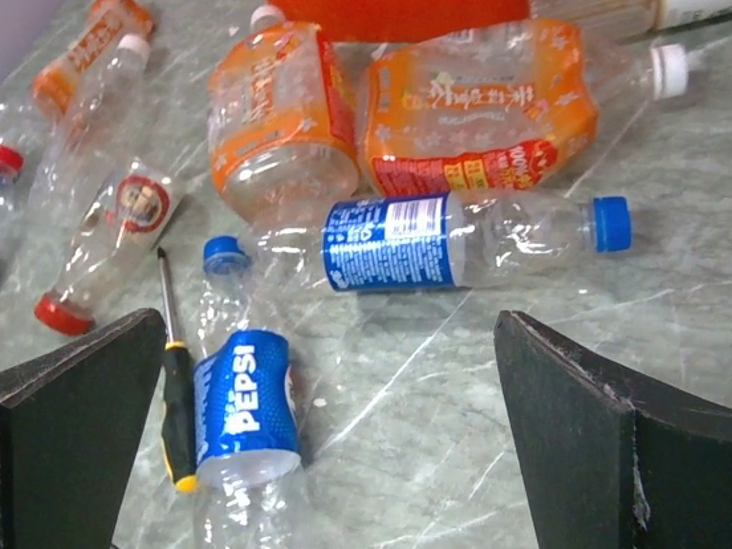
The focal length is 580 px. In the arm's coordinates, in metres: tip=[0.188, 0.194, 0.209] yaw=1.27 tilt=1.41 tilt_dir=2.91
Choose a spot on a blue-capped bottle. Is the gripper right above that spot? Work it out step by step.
Blue-capped bottle: pixel (440, 240)
Spot straight below the gripper: (481, 459)
Error right in the image ≈ -0.001 m
Error up in the image ≈ 0.108 m
Image right, in the arm's axes = (cos(yaw), sin(yaw)) = (cos(1.27), sin(1.27)) = (0.296, 0.955)
Image up, in the arm's axes = (-sin(yaw), cos(yaw)) = (-0.955, 0.296)
Move = error right * image right + error up * image up = -0.001 * (0.296, 0.955) + 0.108 * (-0.955, 0.296) = (-0.103, 0.031) m
New position = tip + move = (0.188, 0.194) + (-0.103, 0.031) = (0.085, 0.225) m
Distance to move = sqrt((-0.103)^2 + 0.031^2) = 0.108 m
Lined up (within 0.02 m)? 0.108 >= 0.02, so no
